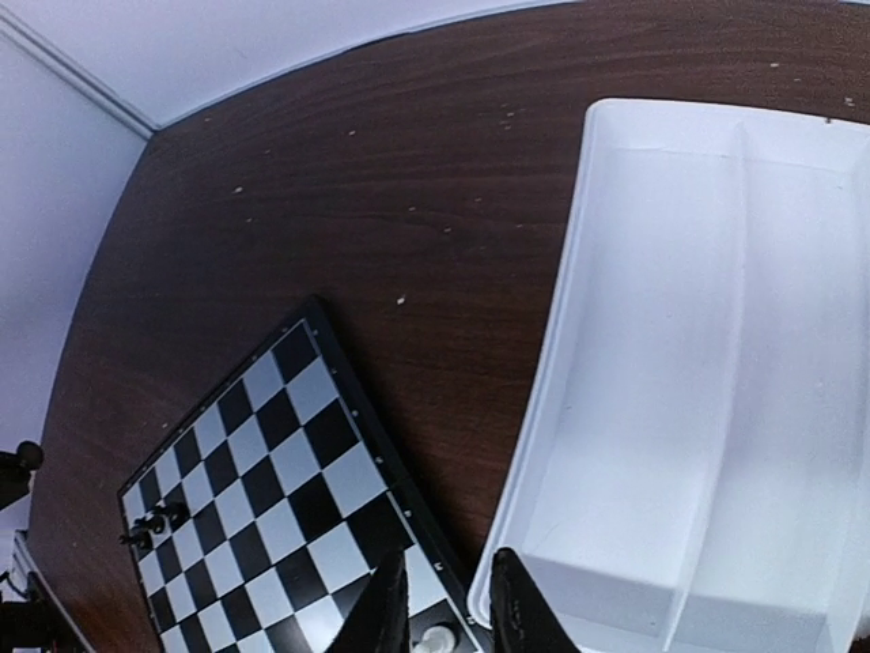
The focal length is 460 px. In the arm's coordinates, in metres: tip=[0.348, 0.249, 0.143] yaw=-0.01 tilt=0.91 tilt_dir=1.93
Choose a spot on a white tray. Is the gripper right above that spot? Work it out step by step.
White tray: pixel (684, 509)
Going straight down, the gripper lands at: (563, 535)
Offset right in the picture ≈ 0.058 m
Offset up in the picture ≈ 0.006 m
Picture right, in the arm's axes = (cos(yaw), sin(yaw)) = (cos(-0.01), sin(-0.01)) = (1.000, -0.010)
Picture up, in the arm's axes = (-sin(yaw), cos(yaw)) = (0.010, 1.000)
Move = offset right × picture right + offset up × picture up = 0.058 × (1.000, -0.010) + 0.006 × (0.010, 1.000) = (0.058, 0.005) m
New position = tip + move = (0.348, 0.249) + (0.058, 0.005) = (0.406, 0.254) m
Distance to move = √(0.058² + 0.005²) = 0.058 m
Lined up (within 0.02 m)? 0.058 ≥ 0.02, so no
